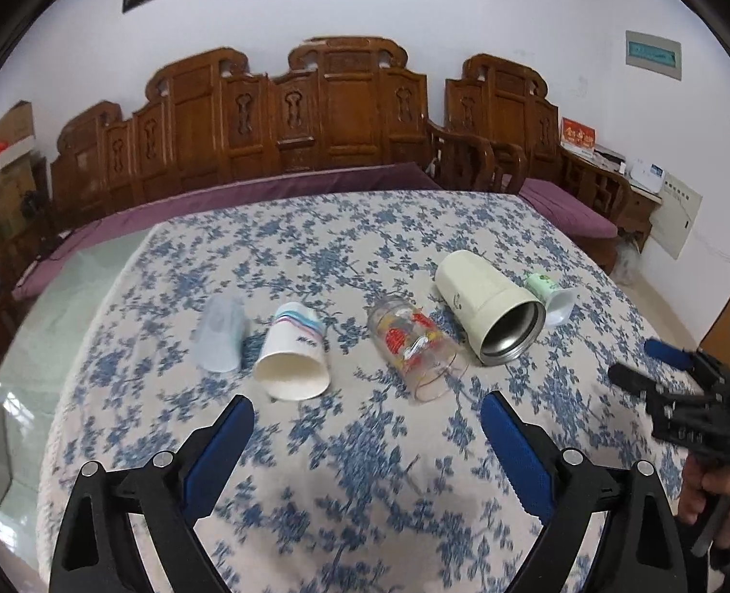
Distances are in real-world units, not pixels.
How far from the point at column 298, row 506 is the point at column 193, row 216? Around 66.8 cm
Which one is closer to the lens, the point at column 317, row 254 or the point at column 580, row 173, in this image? The point at column 317, row 254
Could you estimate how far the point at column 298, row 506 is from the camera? Around 19.5 cm
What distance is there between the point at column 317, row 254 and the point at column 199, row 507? Around 43.6 cm
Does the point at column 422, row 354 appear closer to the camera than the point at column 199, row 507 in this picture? No
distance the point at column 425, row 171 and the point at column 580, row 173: Around 84.9 cm
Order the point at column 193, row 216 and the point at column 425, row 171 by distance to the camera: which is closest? The point at column 193, row 216
